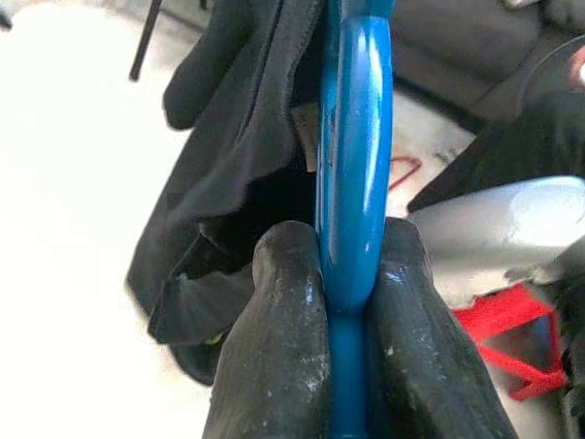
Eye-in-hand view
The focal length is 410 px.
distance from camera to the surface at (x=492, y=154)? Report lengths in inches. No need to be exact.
Maybe 27 in.
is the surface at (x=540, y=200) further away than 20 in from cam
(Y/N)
N.
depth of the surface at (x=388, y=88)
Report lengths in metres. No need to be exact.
Looks like 0.07 m.
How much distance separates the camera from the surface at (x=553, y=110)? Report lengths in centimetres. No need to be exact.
I'd estimate 60 cm.
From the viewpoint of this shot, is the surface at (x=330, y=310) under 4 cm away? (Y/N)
N.
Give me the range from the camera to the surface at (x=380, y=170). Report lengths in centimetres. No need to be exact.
It's roughly 7 cm from the lens.
